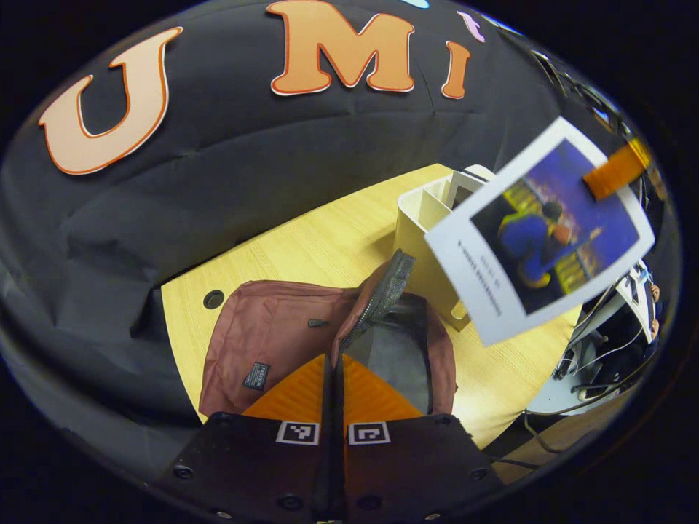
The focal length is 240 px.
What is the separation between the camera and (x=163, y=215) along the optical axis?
347 mm

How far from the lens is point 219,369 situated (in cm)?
27.3

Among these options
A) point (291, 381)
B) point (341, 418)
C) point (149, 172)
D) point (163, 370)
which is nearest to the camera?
point (341, 418)

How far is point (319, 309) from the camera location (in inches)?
14.56

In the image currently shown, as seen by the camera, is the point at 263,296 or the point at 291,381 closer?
the point at 291,381

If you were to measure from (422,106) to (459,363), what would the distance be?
0.74m

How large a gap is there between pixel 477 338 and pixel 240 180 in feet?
1.98

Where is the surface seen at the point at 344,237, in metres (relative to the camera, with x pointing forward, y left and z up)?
(0.595, 0.012, 0.071)

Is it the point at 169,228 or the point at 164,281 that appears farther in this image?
the point at 164,281

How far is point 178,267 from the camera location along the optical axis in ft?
1.56

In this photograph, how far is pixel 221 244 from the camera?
527 mm

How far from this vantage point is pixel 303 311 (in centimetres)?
36.3

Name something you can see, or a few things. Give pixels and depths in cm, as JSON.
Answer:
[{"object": "wooden table", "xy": [314, 247], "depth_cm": 57.4}]

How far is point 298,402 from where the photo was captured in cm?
8.6

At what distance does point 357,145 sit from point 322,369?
0.58m

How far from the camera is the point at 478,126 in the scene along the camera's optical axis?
0.77 m

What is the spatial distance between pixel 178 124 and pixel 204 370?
17.58 inches

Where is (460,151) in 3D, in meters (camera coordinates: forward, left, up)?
(0.863, -0.518, 0.569)
